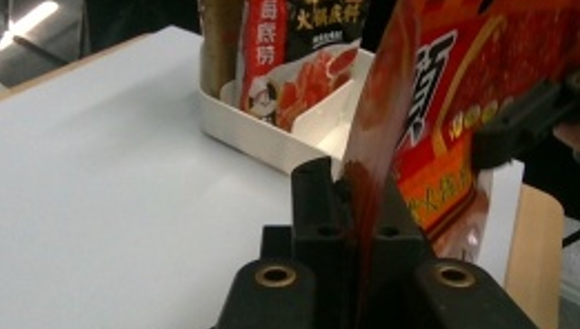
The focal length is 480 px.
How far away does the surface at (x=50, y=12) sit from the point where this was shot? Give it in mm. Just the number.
2102
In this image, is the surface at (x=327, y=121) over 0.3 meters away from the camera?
Yep.
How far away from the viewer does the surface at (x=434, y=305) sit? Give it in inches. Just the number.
2.6
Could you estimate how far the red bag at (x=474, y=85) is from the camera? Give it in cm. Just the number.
16.8
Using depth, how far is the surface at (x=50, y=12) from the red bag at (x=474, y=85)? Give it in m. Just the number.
2.312
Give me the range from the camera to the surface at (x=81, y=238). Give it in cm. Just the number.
36.3
